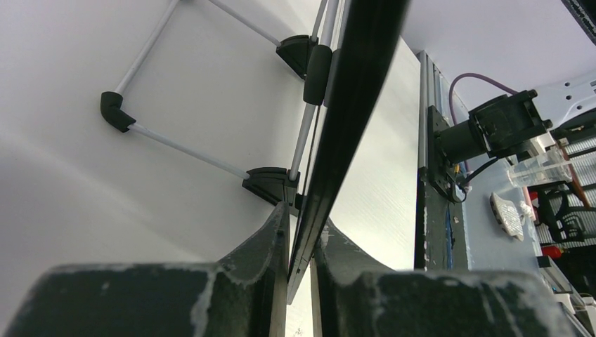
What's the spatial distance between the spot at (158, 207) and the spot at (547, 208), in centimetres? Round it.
Roughly 449 centimeters.
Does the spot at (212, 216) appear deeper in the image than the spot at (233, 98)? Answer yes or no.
No.
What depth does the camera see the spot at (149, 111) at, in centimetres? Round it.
Roughly 20 centimeters.
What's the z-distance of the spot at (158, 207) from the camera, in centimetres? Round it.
Roughly 19 centimeters.
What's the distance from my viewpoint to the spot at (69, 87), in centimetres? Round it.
Roughly 18 centimeters.
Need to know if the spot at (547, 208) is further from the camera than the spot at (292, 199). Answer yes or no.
Yes.
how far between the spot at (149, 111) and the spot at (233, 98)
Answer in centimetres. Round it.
Roughly 7 centimeters.
